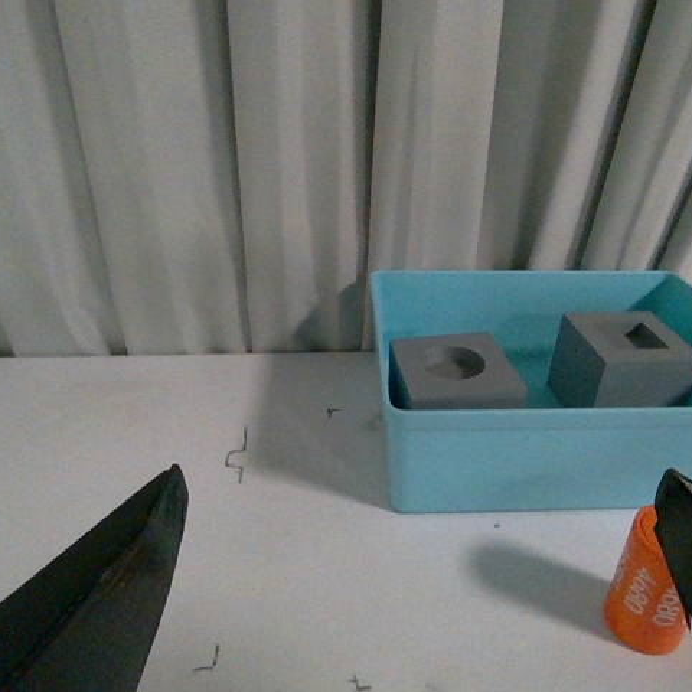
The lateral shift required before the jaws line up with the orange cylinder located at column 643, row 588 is 15 cm right.
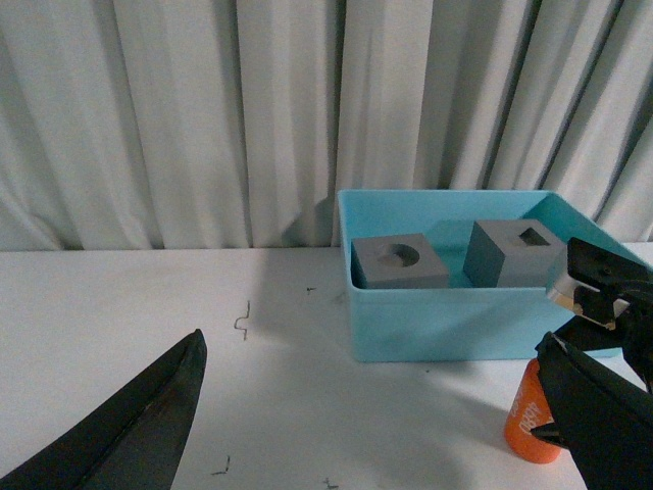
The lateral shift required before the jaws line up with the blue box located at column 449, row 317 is 11 cm right.
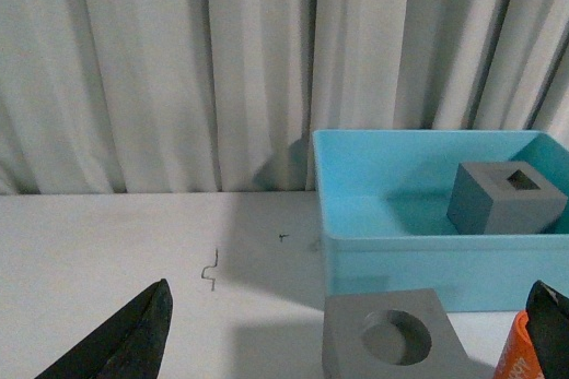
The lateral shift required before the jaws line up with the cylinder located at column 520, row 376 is 15 cm right.
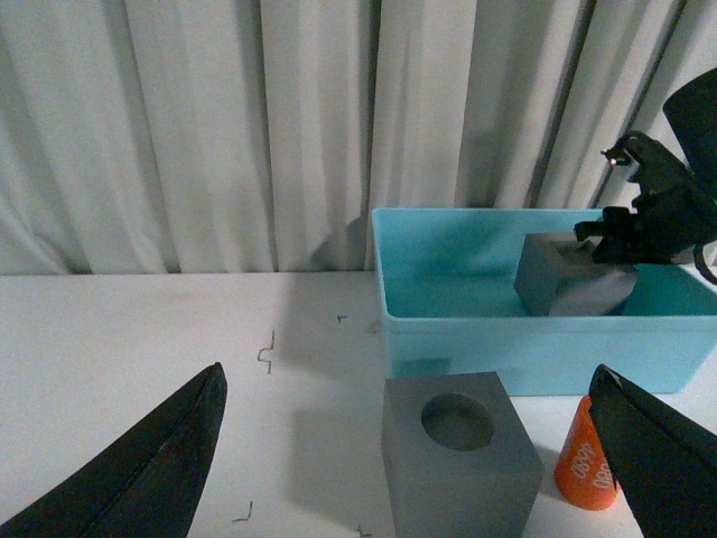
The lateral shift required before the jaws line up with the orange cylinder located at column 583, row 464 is 15 cm right.
